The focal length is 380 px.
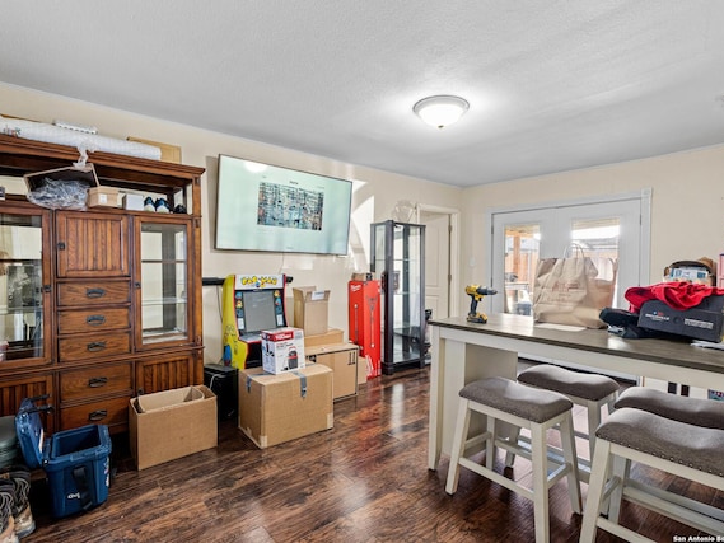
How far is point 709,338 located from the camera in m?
1.48

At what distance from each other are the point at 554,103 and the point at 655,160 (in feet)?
6.78

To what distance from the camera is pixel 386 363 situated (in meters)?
4.34

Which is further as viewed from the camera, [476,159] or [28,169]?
[476,159]

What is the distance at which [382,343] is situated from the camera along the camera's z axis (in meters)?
4.41

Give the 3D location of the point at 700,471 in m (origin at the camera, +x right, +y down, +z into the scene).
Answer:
(1.12, 0.66, 1.22)

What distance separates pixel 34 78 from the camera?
249 cm

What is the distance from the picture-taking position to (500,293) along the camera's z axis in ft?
17.1

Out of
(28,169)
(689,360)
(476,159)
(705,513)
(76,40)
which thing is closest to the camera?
(689,360)

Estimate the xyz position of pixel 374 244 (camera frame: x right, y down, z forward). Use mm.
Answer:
(159, -321, 4583)

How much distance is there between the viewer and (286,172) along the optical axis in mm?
3783

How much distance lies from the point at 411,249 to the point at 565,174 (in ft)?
6.84

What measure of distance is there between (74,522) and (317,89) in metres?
2.75

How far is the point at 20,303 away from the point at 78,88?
1.45 metres

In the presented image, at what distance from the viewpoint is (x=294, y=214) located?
3.86m

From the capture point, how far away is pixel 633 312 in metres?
1.77

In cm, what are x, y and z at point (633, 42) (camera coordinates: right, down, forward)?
(140, -118, 192)

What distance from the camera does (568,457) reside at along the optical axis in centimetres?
186

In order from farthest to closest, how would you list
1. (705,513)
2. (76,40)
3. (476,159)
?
(476,159) > (76,40) > (705,513)

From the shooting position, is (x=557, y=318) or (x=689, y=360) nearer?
(x=689, y=360)

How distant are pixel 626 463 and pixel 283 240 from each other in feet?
10.3

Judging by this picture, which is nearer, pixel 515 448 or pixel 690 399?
pixel 690 399

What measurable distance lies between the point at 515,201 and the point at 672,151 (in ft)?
5.63
